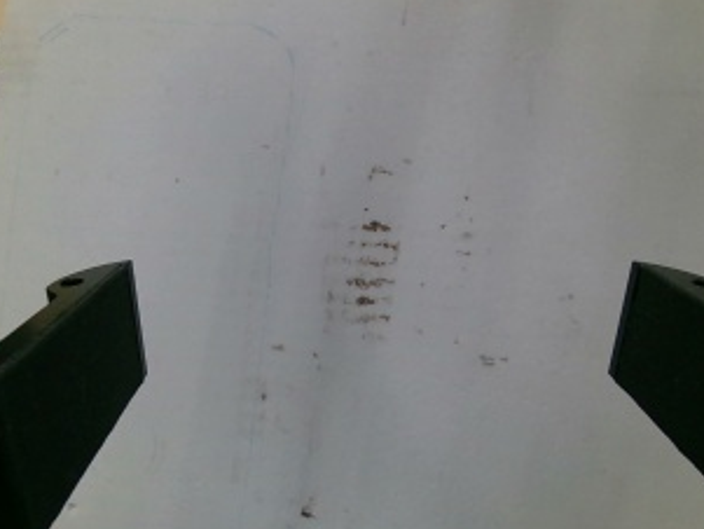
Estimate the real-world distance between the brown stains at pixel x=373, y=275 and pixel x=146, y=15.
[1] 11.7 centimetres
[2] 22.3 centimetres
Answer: [2] 22.3 centimetres
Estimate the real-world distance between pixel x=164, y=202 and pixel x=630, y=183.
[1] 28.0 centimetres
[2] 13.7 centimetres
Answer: [1] 28.0 centimetres
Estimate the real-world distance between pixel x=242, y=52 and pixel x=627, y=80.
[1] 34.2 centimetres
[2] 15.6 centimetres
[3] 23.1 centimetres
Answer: [3] 23.1 centimetres
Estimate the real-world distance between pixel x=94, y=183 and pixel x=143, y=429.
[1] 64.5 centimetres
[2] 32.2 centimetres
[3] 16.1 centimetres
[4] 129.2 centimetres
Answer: [3] 16.1 centimetres
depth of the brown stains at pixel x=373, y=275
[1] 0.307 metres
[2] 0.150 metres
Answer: [1] 0.307 metres
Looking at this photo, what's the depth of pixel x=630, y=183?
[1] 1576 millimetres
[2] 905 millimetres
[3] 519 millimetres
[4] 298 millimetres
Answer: [4] 298 millimetres
